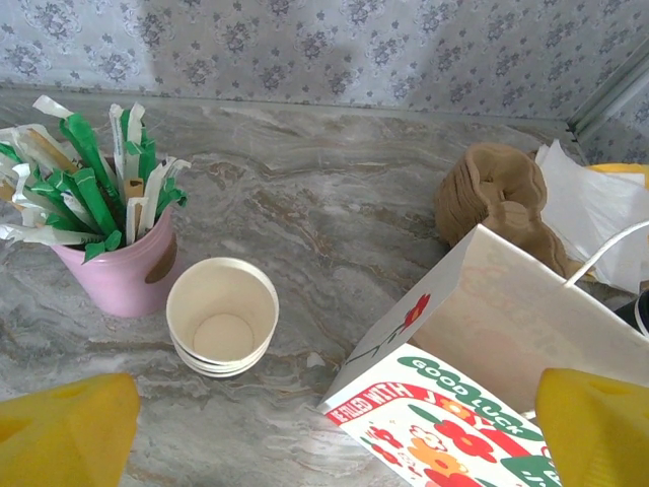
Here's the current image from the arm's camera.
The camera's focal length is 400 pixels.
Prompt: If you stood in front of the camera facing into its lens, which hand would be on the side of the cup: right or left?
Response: Right

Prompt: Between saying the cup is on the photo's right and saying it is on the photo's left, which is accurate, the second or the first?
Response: The second

